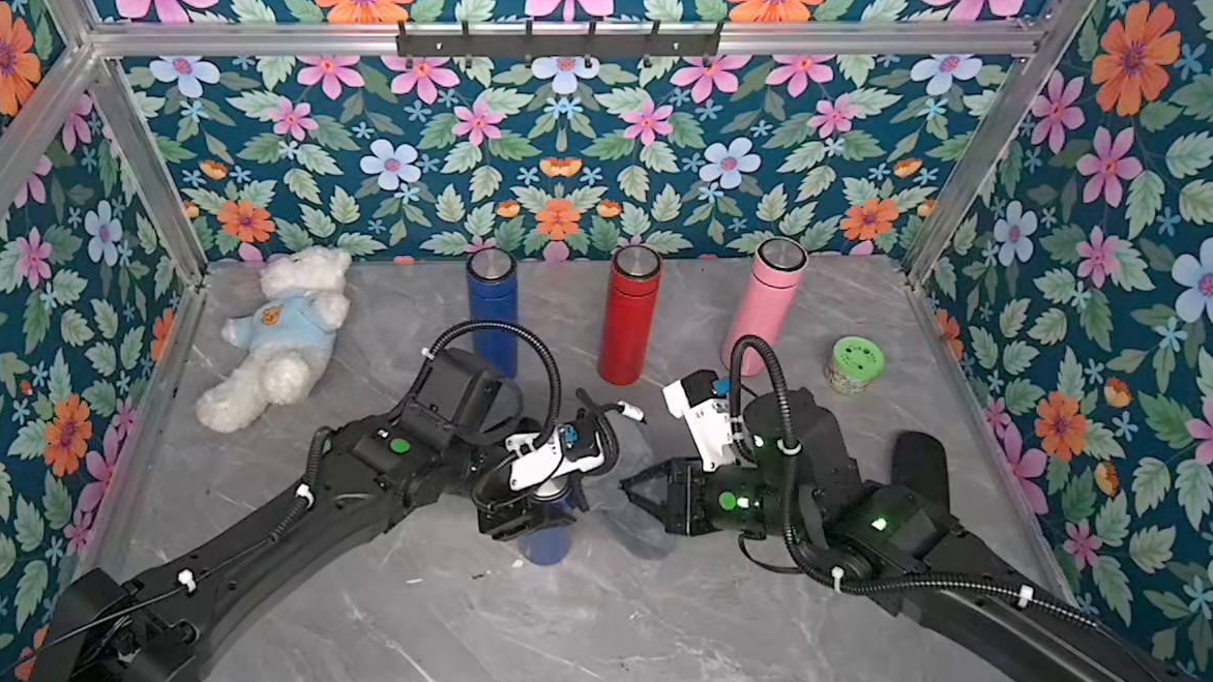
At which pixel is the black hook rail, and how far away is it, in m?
(530, 46), 0.935 m
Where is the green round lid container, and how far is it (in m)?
(856, 362), 1.044 m
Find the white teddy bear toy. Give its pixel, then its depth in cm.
(280, 344), 103.3 cm
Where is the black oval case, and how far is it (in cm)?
(919, 462), 98.8 cm
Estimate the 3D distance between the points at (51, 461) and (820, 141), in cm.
110.6
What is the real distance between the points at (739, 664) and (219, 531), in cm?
63.9
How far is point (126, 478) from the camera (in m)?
1.038
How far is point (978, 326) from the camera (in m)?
1.121
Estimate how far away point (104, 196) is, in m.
1.028
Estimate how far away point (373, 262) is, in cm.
125.3
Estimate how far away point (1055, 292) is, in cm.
96.5
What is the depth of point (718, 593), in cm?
89.3
